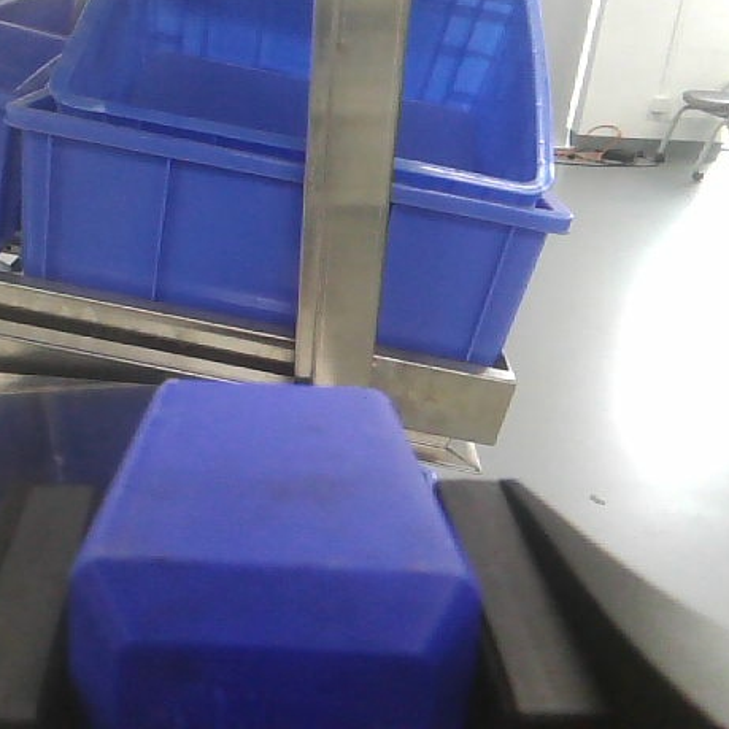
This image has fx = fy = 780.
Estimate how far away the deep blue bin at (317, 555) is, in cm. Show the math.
Real span ≈ 3.9 cm
Edge pixels: (80, 555), (462, 555)
Span in the image = 462 - 80 = 382 px
Distance = focal length * real span / span in the image = 780 * 3.9 / 382 = 8.0 cm
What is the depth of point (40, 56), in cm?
89.6
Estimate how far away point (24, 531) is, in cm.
9.4
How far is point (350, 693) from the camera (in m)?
0.075
